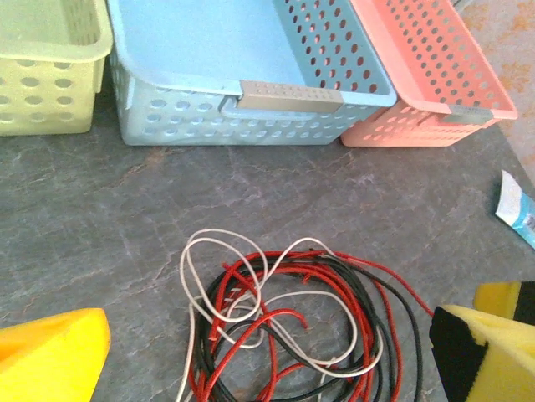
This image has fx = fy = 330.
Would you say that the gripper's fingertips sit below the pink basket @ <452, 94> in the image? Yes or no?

yes

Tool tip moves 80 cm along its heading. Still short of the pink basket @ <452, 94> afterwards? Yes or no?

no

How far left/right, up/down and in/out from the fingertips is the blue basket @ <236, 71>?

3.0 cm left, then 4.7 cm up, then 26.4 cm forward

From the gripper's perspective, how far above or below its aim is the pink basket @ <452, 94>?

1.3 cm up

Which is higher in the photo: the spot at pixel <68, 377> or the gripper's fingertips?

the gripper's fingertips

